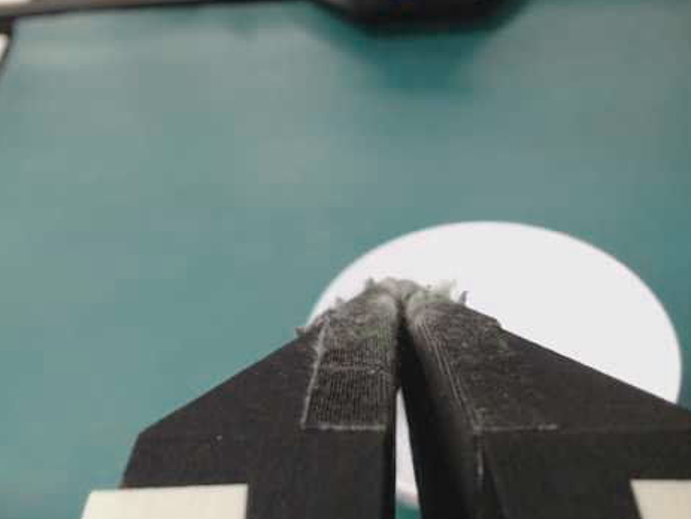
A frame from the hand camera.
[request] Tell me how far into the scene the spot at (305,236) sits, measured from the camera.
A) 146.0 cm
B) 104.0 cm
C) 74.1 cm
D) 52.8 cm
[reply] D) 52.8 cm
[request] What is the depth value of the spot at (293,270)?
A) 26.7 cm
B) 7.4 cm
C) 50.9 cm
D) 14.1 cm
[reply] C) 50.9 cm
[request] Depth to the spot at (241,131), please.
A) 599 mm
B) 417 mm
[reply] A) 599 mm
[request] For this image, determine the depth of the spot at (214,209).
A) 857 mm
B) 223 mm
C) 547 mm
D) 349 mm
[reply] C) 547 mm
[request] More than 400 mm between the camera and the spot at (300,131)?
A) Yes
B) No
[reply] A) Yes
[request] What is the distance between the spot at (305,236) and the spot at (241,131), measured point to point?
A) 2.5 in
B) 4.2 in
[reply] B) 4.2 in
